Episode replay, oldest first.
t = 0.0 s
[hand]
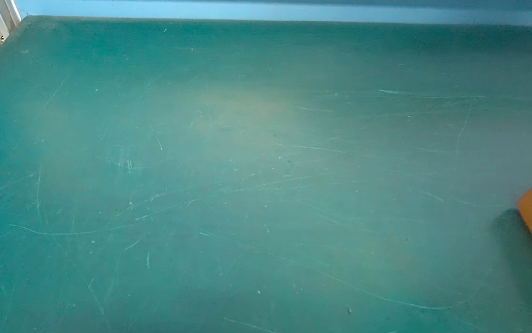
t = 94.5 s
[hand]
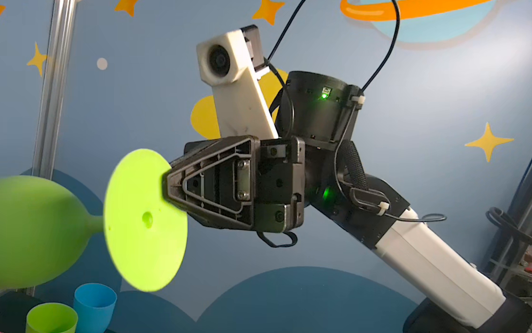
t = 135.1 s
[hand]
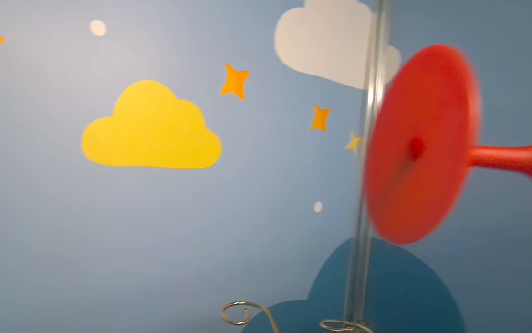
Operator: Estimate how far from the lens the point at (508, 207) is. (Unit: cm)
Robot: approx. 71.5 cm
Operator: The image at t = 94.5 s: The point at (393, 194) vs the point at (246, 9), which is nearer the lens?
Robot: the point at (393, 194)
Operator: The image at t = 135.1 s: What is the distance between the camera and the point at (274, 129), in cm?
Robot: approx. 70.0 cm
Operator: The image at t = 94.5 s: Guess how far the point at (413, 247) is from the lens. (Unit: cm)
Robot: approx. 37.6 cm
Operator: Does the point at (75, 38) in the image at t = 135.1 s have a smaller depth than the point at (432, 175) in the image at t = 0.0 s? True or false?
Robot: false
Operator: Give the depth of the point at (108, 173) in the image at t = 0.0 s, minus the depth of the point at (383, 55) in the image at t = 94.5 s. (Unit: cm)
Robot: -50.3 cm
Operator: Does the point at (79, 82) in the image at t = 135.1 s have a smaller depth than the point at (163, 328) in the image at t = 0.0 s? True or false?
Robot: false
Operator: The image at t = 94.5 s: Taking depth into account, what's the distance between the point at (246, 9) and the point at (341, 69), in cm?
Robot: approx. 22.3 cm
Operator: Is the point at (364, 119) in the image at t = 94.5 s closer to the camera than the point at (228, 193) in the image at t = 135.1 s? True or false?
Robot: false
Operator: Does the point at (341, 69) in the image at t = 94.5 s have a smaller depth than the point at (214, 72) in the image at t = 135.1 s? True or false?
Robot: false
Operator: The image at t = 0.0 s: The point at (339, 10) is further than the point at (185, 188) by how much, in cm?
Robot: approx. 17.9 cm
